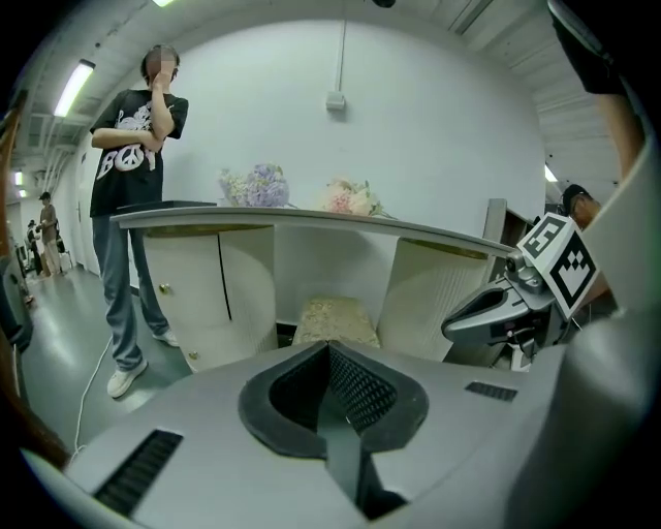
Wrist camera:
Question: Is the stool at (334,319) more remote from the camera than point (369,152)? Answer yes or no.
Answer: No

Question: Please determine how far apart the stool at (334,319) and point (239,154) are. Answer in cm.
Answer: 88.9 cm

Question: How far does the camera sit from point (239,154)? Answer in cm.
Answer: 63.3 cm

